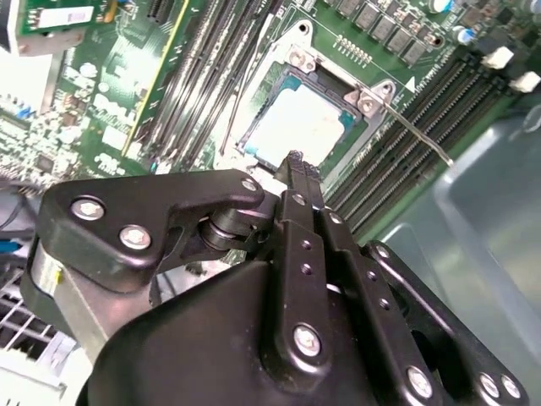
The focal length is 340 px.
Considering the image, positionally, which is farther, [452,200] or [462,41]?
[452,200]

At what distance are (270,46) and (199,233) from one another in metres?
0.117

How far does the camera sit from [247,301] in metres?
0.074

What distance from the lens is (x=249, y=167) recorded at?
211mm

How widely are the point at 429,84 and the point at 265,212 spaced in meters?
0.131

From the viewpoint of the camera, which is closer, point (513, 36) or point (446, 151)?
point (513, 36)

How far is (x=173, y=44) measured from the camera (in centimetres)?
15.6

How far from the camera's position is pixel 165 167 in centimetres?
20.3

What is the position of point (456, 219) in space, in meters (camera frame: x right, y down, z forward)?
(0.104, 0.010, 0.185)

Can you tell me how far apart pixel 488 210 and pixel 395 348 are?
135 mm

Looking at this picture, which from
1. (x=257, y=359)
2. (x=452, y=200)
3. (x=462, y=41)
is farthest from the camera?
(x=452, y=200)

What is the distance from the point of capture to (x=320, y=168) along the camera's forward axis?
0.212 metres

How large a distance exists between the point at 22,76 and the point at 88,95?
34 mm

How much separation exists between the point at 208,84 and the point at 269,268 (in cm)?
13.6

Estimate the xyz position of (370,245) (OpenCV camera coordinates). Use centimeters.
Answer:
(3.6, 1.6, 12.0)

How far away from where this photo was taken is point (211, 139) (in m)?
0.207

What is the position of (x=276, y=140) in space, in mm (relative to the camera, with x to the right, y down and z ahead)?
(5, -35, 198)

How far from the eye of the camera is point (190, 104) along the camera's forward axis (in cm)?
19.5

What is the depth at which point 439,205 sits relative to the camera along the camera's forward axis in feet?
0.661

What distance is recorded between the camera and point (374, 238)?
23.7 centimetres

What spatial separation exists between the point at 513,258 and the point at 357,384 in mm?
120

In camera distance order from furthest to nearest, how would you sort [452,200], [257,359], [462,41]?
[452,200]
[462,41]
[257,359]

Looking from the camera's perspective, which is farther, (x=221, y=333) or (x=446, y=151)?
(x=446, y=151)
